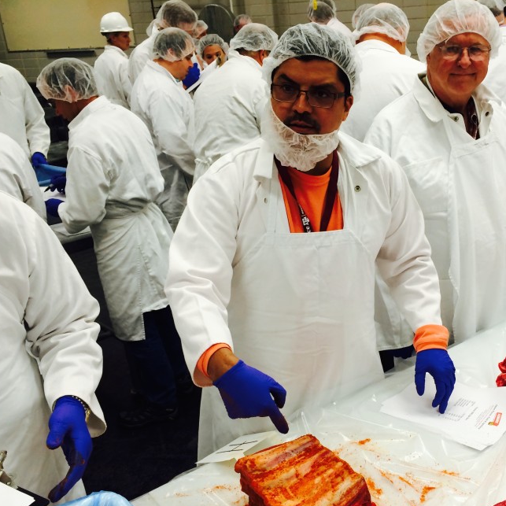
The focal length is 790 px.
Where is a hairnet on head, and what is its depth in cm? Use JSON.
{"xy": [315, 48], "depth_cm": 157.6}
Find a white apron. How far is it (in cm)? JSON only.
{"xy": [307, 323], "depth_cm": 169.4}
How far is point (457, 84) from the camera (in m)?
2.04
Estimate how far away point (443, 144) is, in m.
2.09
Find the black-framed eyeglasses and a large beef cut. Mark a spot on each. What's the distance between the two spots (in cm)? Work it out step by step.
Black-framed eyeglasses: pixel (310, 94), depth ≈ 158.8 cm
Large beef cut: pixel (308, 497), depth ≈ 129.5 cm
Gap across the image ≈ 74.1 cm
Depth gap = 158.8 − 129.5 = 29.3 cm
Total distance = √(gap across the image² + depth gap²) = √(74.1² + 29.3²) = 79.7 cm
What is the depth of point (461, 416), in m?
1.53
